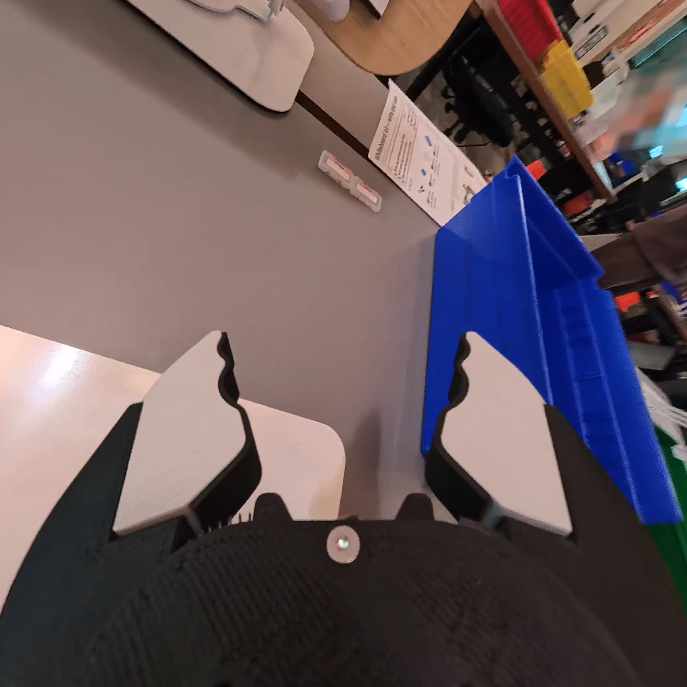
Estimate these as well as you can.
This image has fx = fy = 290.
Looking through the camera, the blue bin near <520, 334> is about 185 millimetres away.
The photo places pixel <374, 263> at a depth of 271 millimetres.
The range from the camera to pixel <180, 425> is 77 millimetres.
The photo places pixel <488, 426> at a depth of 77 millimetres.
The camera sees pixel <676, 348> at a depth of 2904 millimetres.
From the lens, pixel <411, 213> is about 339 millimetres away.
